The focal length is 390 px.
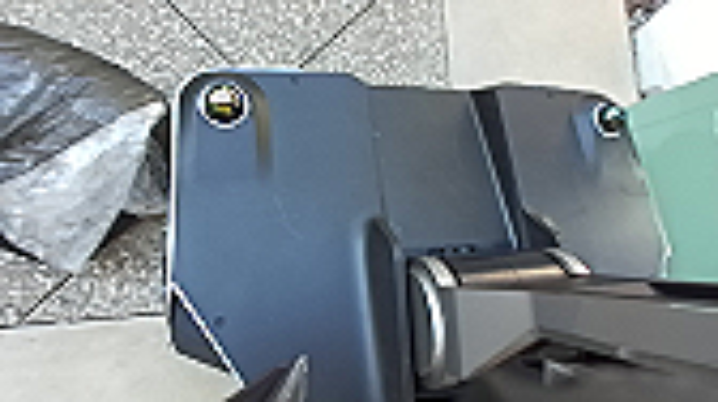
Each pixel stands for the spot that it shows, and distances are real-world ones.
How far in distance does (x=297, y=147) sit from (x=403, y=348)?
0.26 meters

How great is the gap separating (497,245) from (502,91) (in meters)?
0.23

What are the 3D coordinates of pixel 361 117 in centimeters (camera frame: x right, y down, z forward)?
(0.3, -10.9, 50.7)

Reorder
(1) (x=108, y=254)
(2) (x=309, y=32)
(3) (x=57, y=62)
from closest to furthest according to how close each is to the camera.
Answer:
(3) (x=57, y=62) < (1) (x=108, y=254) < (2) (x=309, y=32)

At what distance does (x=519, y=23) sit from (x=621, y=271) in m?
0.69

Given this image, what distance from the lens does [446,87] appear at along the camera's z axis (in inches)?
34.32

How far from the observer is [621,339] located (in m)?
0.21

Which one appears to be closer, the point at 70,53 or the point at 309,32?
the point at 70,53

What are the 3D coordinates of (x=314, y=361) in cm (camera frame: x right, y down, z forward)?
(-4.6, 16.7, 40.4)

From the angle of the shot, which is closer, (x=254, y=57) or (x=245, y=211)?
(x=245, y=211)

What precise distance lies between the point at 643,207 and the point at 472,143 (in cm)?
27.5

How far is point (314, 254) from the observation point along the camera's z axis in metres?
0.44

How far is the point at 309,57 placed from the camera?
2.598 feet

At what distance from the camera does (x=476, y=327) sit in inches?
12.71

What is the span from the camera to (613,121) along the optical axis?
0.59 m

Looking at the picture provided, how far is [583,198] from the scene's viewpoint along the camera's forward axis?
1.823 ft

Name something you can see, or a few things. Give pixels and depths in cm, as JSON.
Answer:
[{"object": "trash bag", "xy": [66, 203], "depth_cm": 48.8}]

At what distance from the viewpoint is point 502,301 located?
298 mm
